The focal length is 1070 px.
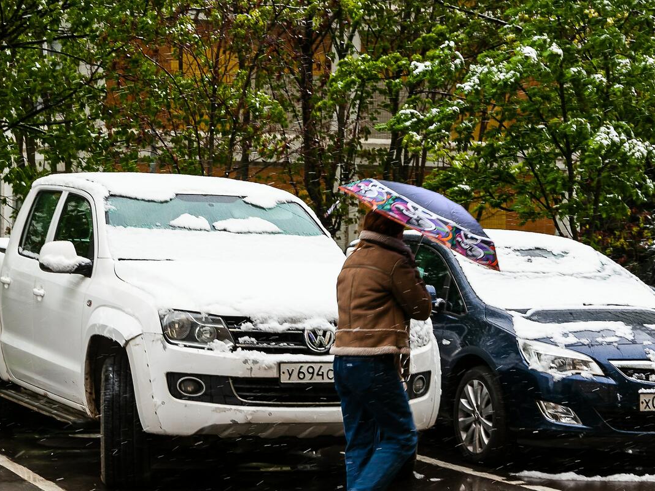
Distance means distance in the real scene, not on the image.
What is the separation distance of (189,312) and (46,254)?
4.05 feet

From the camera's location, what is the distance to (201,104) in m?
14.8

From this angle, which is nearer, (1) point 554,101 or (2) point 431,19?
(1) point 554,101

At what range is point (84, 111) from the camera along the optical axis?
57.6 feet

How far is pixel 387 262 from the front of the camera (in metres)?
4.93

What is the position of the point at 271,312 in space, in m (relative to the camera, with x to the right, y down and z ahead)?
(-0.31, 0.37, 5.88)

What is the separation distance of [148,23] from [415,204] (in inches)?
449

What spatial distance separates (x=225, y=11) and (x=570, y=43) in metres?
5.20

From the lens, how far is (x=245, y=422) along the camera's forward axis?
5741 millimetres

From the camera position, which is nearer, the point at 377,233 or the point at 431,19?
the point at 377,233

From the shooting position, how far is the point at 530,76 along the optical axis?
11726mm

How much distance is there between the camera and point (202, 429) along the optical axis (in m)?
5.74

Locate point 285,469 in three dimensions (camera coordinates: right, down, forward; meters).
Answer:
(-0.28, 1.48, 7.07)

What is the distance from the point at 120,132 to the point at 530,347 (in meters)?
10.3

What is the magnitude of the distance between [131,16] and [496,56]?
6.30m

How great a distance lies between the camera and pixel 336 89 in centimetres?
1535

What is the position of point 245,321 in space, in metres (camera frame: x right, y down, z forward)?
(-0.45, 0.42, 5.84)

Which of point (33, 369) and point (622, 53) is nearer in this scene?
point (33, 369)

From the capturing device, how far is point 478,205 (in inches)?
540

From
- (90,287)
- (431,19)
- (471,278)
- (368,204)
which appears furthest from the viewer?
(431,19)

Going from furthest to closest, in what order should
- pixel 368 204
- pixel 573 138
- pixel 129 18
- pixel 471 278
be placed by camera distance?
1. pixel 129 18
2. pixel 573 138
3. pixel 471 278
4. pixel 368 204

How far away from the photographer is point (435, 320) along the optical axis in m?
8.29

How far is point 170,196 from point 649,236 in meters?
11.7
